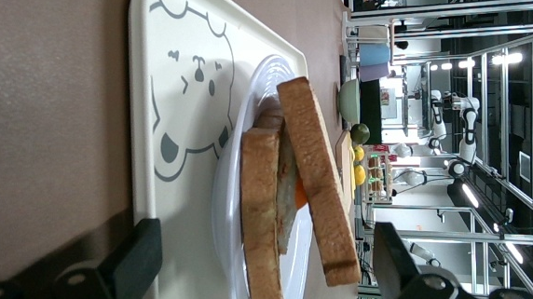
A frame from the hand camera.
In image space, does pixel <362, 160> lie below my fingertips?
No.
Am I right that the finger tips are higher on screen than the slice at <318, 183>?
No.
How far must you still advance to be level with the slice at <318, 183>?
3.9 centimeters or so.
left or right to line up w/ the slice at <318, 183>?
For the slice at <318, 183>, it's right.
